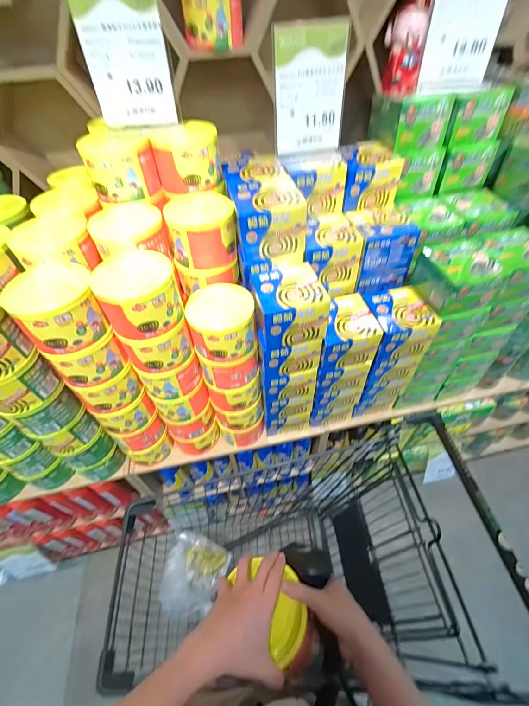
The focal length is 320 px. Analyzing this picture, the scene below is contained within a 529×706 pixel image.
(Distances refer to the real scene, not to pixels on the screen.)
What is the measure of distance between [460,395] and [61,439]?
1227 mm

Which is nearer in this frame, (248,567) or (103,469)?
(248,567)

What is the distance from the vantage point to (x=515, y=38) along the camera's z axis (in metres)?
0.89

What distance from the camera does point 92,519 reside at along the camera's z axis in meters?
1.20

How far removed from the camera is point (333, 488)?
1081 millimetres

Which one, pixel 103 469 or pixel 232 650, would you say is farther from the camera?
pixel 103 469

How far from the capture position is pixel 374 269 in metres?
0.78

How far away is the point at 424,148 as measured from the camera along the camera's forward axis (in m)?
0.78

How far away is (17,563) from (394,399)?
155.4 cm

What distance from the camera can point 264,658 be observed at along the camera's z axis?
0.41 meters

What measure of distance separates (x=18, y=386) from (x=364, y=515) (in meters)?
0.90

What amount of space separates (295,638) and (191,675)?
152 millimetres

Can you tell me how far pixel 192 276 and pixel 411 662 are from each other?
3.141 ft

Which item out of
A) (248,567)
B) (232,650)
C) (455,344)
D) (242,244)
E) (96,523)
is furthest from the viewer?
(96,523)

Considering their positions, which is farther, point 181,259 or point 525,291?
point 525,291

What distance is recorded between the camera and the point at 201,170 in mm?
664

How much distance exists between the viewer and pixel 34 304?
0.54 metres

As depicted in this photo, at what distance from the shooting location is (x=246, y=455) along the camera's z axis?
3.515 feet

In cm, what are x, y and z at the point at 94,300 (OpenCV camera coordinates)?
(-30.1, -9.2, 55.9)

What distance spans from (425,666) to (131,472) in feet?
2.82

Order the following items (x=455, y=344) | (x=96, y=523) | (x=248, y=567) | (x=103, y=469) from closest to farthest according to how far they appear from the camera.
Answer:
(x=248, y=567) < (x=455, y=344) < (x=103, y=469) < (x=96, y=523)

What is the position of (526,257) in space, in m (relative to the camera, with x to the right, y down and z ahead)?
(0.584, -0.212, 0.706)

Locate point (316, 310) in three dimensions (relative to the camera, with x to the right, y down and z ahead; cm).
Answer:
(10.3, -8.4, 62.4)
